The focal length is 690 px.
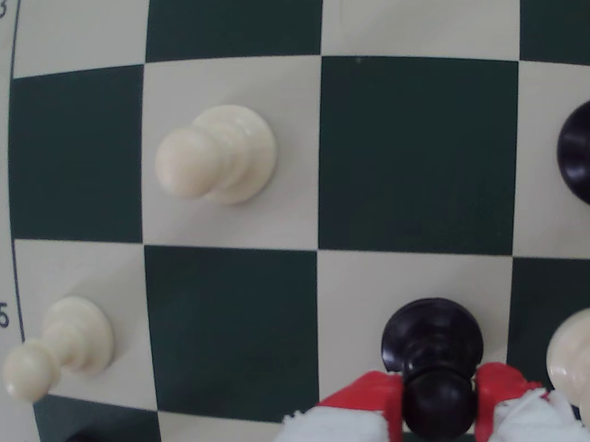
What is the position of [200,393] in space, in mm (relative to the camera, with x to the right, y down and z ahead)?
(-21, 35, 137)

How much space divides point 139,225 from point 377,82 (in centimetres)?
5.5

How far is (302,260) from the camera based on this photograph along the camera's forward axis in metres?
0.129

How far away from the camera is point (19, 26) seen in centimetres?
13.5

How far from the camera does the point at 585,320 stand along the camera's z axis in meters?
0.115

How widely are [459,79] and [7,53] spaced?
10.0 centimetres

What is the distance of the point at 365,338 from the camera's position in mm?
128

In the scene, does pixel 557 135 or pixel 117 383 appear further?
pixel 117 383

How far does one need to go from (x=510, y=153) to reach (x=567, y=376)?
0.042m

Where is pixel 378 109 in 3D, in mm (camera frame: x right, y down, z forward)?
(15, -20, 122)

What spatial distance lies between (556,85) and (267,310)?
0.069 metres

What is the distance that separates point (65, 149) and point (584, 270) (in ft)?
0.352

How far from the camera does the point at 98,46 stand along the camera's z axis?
0.132m

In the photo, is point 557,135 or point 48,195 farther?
point 48,195

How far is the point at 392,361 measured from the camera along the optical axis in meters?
0.120

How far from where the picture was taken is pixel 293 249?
0.129 metres

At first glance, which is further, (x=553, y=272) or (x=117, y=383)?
(x=117, y=383)

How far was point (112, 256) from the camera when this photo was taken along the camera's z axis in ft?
0.449

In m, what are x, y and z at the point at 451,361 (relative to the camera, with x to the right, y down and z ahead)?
(0.026, 0.024, 0.111)

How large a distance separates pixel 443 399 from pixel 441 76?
57 mm

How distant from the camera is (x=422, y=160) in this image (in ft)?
0.400
